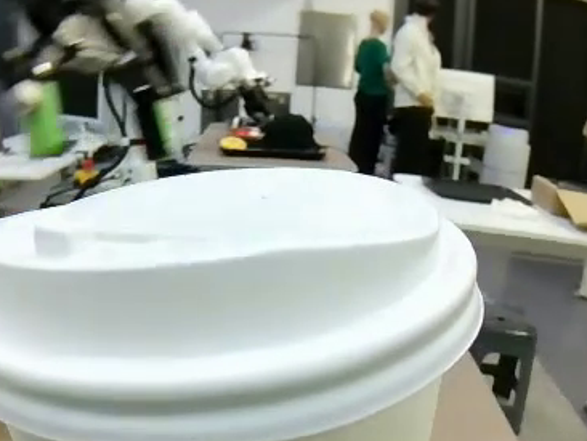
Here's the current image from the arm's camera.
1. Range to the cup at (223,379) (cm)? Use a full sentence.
From the lens, the cup at (223,379) is about 6.4 cm away.
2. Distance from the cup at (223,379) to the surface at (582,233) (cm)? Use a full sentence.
A straight line from the surface at (582,233) to the cup at (223,379) would be 175.5 cm long.
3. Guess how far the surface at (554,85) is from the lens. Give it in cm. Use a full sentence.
The z-distance from the camera to the surface at (554,85) is 637.1 cm.
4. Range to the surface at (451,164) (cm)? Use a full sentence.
The surface at (451,164) has a depth from the camera of 500.7 cm.
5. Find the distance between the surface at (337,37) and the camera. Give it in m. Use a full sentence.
Measured from the camera, the surface at (337,37) is 6.158 m away.
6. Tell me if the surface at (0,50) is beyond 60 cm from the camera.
no
